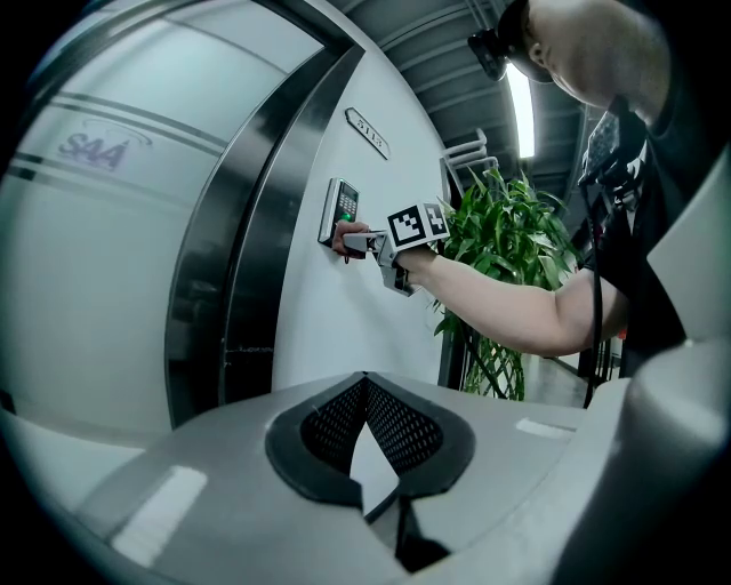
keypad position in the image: (343, 209)
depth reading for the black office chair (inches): no black office chair in view
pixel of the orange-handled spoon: no orange-handled spoon in this image
